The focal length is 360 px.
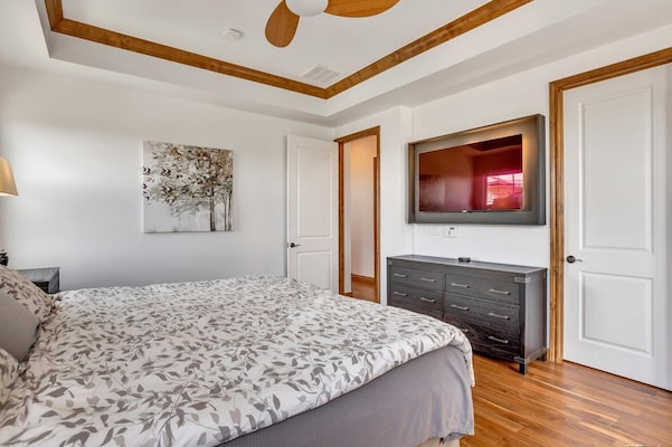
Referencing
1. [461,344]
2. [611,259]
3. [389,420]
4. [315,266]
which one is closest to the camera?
[389,420]

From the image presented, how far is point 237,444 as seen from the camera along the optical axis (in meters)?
0.96

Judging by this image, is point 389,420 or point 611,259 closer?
point 389,420

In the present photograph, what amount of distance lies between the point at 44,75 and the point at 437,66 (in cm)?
334

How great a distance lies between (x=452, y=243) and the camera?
11.9ft

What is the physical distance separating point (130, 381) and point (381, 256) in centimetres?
330

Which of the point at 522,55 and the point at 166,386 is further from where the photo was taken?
the point at 522,55

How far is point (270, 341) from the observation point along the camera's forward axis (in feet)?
4.71

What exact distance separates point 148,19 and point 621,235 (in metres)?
3.85

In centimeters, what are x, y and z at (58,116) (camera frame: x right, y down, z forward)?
(-239, -92, 313)

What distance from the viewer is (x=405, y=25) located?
111 inches

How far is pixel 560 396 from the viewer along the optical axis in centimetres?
231

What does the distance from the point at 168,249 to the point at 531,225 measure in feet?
11.1

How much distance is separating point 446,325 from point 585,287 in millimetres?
1770

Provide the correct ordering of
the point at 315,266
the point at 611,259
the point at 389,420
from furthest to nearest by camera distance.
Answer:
the point at 315,266 > the point at 611,259 > the point at 389,420

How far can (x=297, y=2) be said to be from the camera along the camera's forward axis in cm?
193

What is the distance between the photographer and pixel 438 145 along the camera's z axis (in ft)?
12.0

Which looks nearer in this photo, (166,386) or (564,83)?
(166,386)

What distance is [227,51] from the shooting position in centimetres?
328

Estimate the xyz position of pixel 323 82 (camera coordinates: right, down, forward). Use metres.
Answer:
(-0.13, -1.57, 3.99)

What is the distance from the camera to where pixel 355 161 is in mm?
6757

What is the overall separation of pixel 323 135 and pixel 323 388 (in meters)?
4.11

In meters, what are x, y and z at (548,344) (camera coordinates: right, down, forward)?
(1.72, 0.98, 2.89)
